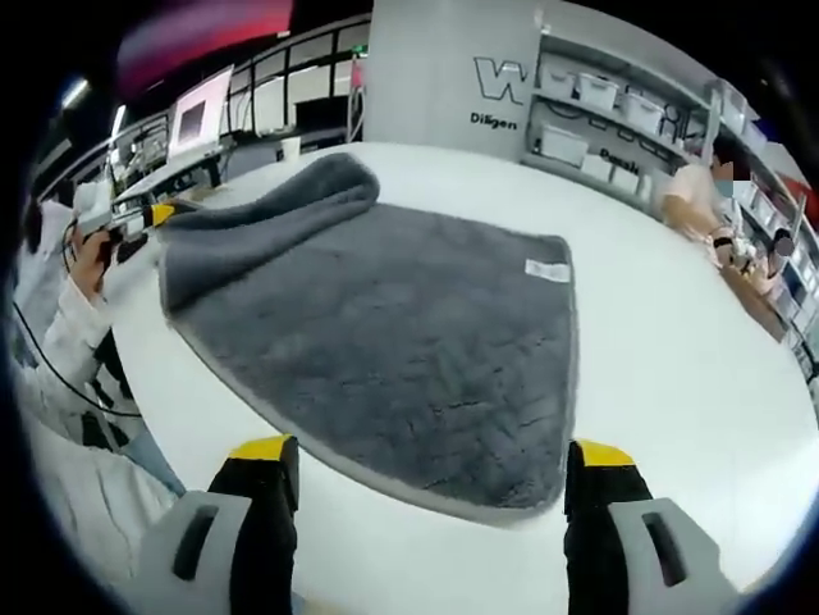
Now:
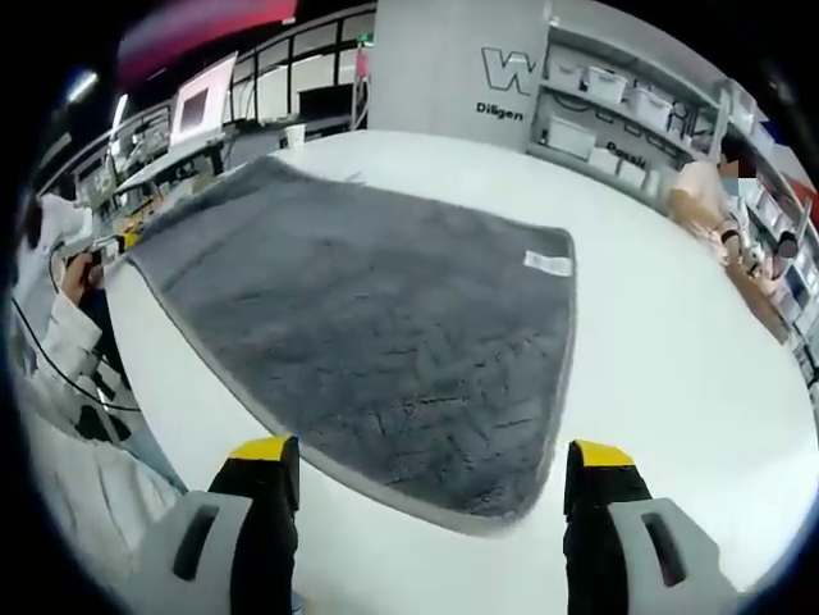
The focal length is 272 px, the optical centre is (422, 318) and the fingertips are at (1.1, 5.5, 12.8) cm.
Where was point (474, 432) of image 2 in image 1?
[500, 432]
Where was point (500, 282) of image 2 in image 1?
[505, 290]
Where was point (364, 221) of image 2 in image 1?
[368, 233]
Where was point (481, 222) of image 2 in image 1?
[481, 232]
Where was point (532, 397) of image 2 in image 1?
[548, 396]
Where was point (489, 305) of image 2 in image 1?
[497, 312]
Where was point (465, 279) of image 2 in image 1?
[469, 288]
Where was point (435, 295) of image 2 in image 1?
[443, 304]
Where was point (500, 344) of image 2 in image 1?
[512, 347]
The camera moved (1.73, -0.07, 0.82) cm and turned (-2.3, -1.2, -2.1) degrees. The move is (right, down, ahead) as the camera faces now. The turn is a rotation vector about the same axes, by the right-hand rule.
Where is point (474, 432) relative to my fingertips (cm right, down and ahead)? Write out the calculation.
Same point in image 1: (500, 432)
Lens distortion: too large to triangulate
Estimated depth ≈ 14.3 cm
Right of the camera ≈ 2.9 cm
Down from the camera ≈ 6.5 cm
From the fingertips = (right, down, depth) − fingertips = (2.9, 6.5, 14.3) − (1.1, 5.5, 12.8) = (1.8, 1.0, 1.5) cm
Between the fingers? no
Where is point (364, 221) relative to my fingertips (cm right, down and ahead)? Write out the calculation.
Same point in image 1: (368, 233)
Lens distortion: too large to triangulate
Estimated depth ≈ 30.8 cm
Right of the camera ≈ -7.1 cm
Down from the camera ≈ -11.8 cm
From the fingertips = (right, down, depth) − fingertips = (-7.1, -11.8, 30.8) − (1.1, 5.5, 12.8) = (-8.2, -17.3, 18.0) cm
Between the fingers? no
